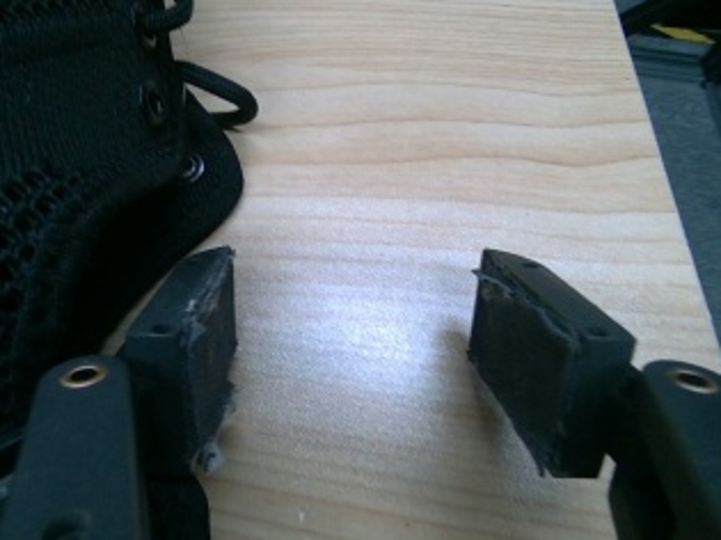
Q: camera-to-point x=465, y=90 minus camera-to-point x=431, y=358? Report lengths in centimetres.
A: 3.8 cm
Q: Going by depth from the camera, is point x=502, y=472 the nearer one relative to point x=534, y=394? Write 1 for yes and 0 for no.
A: 0
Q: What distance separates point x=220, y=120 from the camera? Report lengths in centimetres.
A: 13.7 cm
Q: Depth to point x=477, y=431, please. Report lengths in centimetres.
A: 10.9 cm
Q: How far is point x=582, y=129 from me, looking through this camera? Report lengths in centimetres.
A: 14.9 cm
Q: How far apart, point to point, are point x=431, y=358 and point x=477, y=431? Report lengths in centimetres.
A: 1.8 cm
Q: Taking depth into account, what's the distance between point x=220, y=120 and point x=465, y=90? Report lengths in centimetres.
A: 7.4 cm
